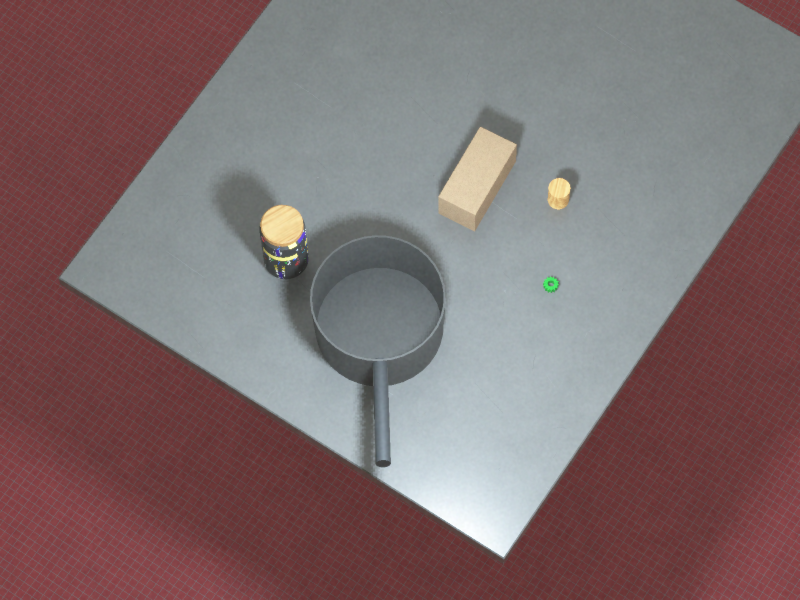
distance camera the jar at (284, 242)
4.27 m.
distance camera the box at (477, 178)
4.38 m.
distance camera the pot at (378, 318)
4.37 m.
distance camera the surface at (631, 586)
4.98 m.
distance camera the cylinder at (558, 193)
4.40 m.
distance camera the surface at (465, 102)
4.50 m.
In this image, which is closer: the surface at (341, 468) or the surface at (374, 361)?
The surface at (374, 361).
What's the camera's distance to the surface at (316, 421)?
4.31 m.
